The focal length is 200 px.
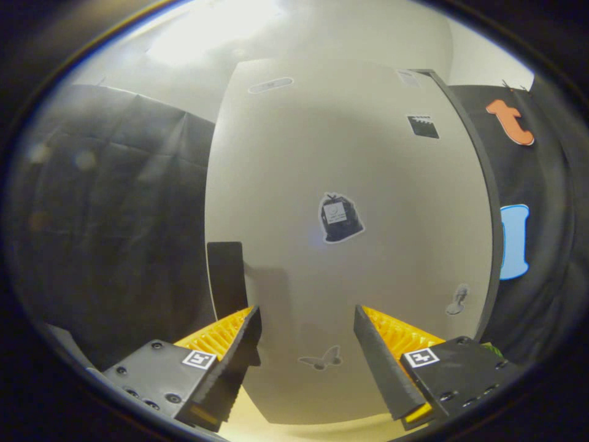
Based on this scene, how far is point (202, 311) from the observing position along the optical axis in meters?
0.714

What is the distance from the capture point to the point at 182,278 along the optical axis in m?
0.681

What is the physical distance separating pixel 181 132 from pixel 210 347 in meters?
0.892

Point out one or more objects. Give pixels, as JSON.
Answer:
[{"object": "shoe cabinet door", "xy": [345, 184]}, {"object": "dark handle", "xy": [226, 279]}, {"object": "butterfly sticker", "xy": [320, 358]}, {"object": "dark bag-shaped sticker", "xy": [338, 217]}]

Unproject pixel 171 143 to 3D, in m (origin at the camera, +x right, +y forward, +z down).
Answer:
(-0.503, 0.642, -0.360)

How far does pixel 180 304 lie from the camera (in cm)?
64.4

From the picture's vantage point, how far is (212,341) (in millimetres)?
87

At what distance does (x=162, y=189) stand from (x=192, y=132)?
319 millimetres

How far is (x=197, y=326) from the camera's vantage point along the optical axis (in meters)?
0.673

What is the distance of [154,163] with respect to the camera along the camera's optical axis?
595 millimetres

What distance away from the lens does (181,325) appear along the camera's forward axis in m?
0.621

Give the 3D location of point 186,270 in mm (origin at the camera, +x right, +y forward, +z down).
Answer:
(-438, 706, 220)

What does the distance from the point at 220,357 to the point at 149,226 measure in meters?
0.715

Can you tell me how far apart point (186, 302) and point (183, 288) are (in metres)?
0.067

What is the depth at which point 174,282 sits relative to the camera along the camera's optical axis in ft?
2.133
